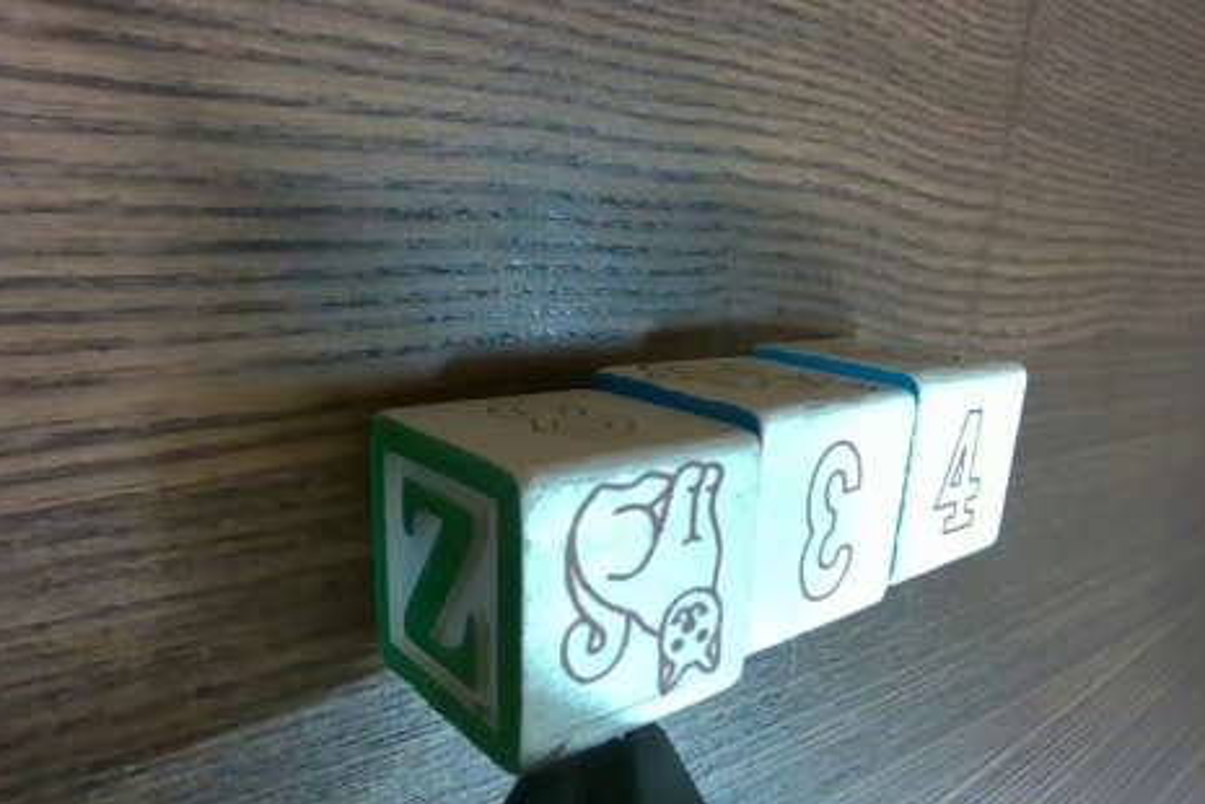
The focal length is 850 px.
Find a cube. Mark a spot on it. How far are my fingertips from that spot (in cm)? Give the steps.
Where the fingertips would meet: pixel (607, 768), depth ≈ 9.5 cm
Cube: pixel (563, 501), depth ≈ 7.1 cm
Forward = object depth - fingertip depth = 7.1 - 9.5 = -2.4 cm
Right of the fingertips ≈ -0.3 cm
Down from the fingertips ≈ -3.1 cm
Total distance = √(forward² + right² + down²) = √((-2.4)² + (-0.3)² + (-3.1)²) = 3.9 cm
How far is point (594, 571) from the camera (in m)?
0.075
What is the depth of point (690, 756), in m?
0.143
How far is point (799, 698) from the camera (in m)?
0.162
